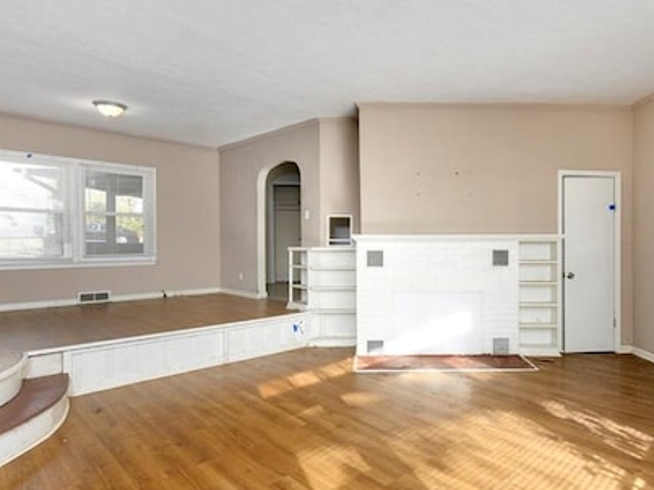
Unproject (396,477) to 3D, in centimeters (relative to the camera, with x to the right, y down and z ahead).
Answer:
(41, 132, 225)

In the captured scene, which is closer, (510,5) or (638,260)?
(510,5)

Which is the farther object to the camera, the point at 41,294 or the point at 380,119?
the point at 41,294

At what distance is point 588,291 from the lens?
4486 millimetres

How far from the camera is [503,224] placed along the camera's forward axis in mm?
4733

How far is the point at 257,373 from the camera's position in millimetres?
4323

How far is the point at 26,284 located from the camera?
6.63 m

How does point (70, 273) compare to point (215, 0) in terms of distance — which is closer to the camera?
point (215, 0)

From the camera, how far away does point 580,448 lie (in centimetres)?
242

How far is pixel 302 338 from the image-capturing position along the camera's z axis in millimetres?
5375

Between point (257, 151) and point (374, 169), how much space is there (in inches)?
117

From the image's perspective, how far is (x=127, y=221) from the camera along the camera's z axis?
292 inches

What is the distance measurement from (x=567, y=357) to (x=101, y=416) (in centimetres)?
458

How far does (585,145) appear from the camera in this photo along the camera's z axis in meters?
4.53

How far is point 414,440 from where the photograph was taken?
8.77 feet

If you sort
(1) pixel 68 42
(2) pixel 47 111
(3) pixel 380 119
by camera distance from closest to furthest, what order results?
(1) pixel 68 42 → (3) pixel 380 119 → (2) pixel 47 111

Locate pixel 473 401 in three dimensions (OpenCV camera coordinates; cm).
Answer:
(125, 132, 328)

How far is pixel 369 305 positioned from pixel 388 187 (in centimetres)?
147

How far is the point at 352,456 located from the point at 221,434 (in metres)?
1.00

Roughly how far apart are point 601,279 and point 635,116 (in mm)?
1979

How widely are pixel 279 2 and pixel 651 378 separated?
4602mm

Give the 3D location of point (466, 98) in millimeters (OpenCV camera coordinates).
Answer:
(1649, -1700, 4608)

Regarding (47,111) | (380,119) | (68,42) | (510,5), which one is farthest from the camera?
(47,111)
